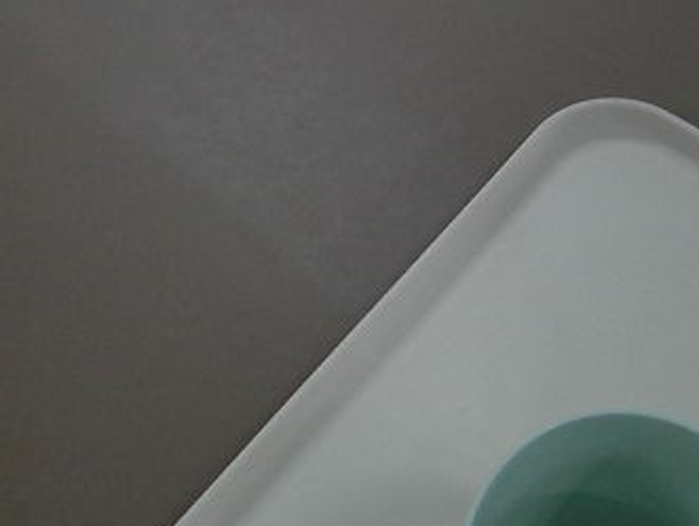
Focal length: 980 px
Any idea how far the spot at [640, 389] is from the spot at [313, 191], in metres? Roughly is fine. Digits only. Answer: 0.14
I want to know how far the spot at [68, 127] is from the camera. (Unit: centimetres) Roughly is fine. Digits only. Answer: 40
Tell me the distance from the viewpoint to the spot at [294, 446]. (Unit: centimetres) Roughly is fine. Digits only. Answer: 33
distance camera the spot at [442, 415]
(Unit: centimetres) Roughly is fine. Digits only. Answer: 32
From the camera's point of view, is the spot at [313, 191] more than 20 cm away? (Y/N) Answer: Y
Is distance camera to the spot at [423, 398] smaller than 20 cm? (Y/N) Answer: N
